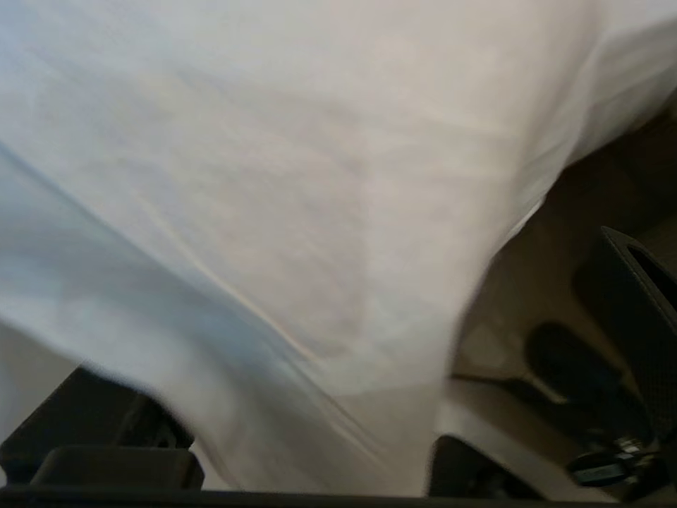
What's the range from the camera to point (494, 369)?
730 mm
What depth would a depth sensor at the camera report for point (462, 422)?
476 mm
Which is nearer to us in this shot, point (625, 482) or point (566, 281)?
point (625, 482)
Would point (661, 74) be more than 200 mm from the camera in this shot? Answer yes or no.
yes
